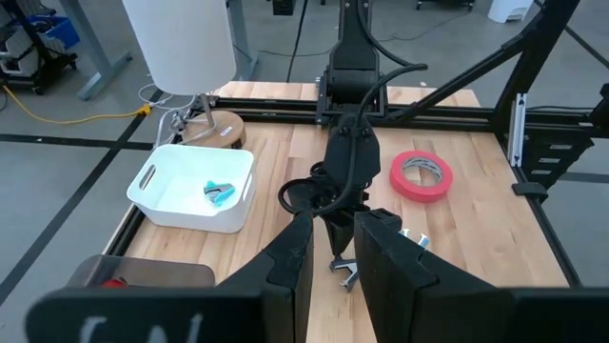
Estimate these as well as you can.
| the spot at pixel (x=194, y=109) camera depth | 0.765 metres |
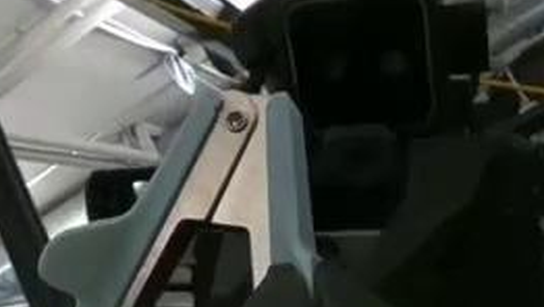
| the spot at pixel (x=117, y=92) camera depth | 4.121 metres |
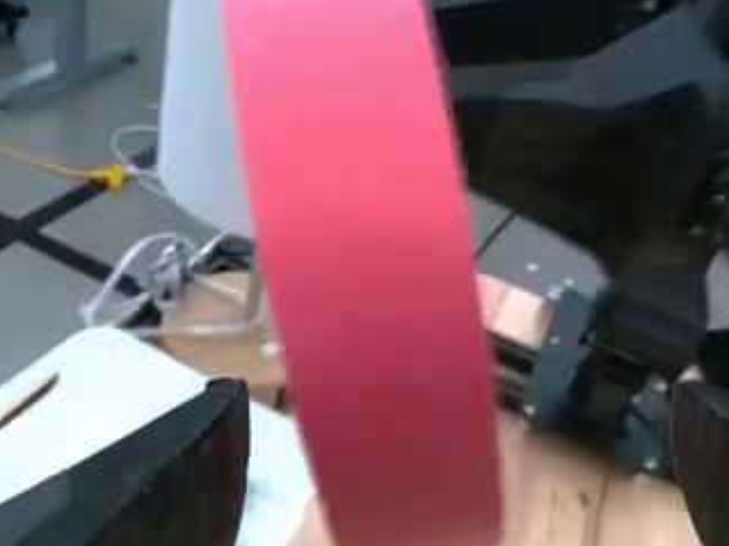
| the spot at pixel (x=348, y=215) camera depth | 0.084 metres |
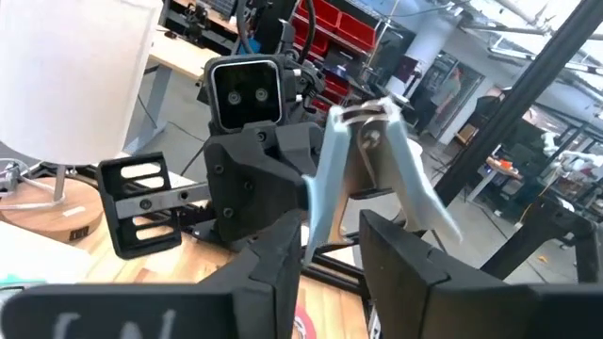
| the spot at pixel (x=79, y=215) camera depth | 0.523 metres |
